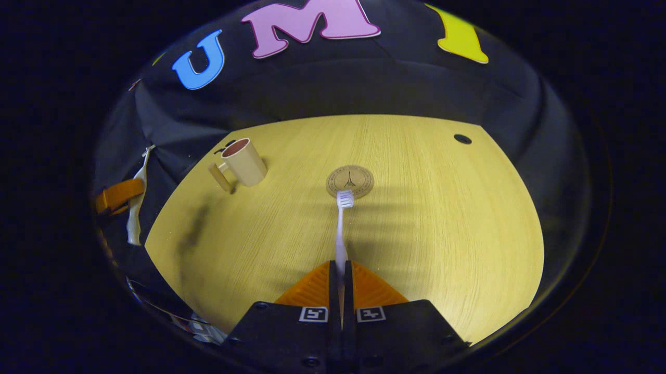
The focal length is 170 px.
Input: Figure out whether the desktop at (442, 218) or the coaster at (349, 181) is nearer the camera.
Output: The desktop.
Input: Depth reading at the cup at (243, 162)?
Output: Around 31.4 cm.
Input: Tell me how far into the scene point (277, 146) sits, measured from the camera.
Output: Around 45.8 cm.
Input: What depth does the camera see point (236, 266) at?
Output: Around 23.1 cm.
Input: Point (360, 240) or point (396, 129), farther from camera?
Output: Point (396, 129).
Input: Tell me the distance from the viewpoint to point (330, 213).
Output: Around 27.8 cm.
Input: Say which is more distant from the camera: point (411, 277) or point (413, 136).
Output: Point (413, 136).
